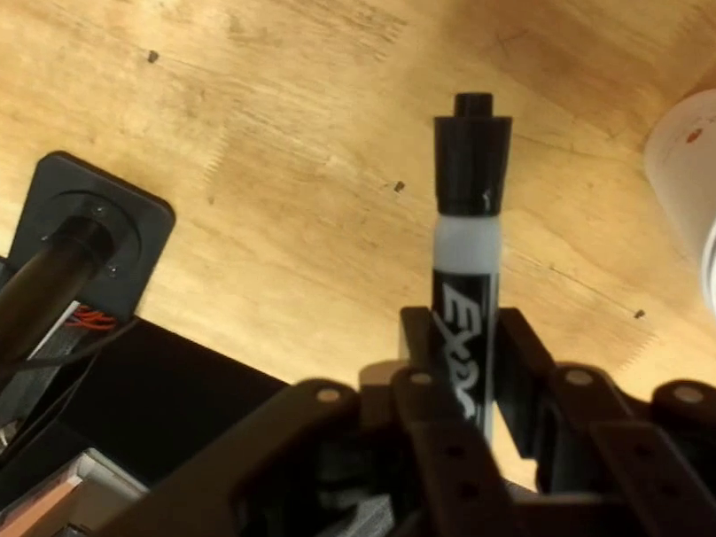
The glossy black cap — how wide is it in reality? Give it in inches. 0.7
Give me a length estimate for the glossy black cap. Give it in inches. 1.2
